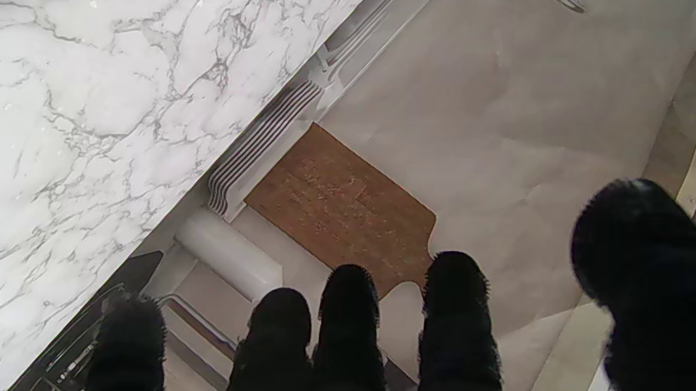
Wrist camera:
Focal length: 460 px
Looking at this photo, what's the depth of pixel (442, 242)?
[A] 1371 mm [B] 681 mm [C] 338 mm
[B]
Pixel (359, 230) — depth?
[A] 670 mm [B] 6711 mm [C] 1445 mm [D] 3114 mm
[A]
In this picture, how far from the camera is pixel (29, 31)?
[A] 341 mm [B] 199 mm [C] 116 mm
[B]
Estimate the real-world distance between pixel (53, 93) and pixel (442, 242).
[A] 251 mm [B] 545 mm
[B]
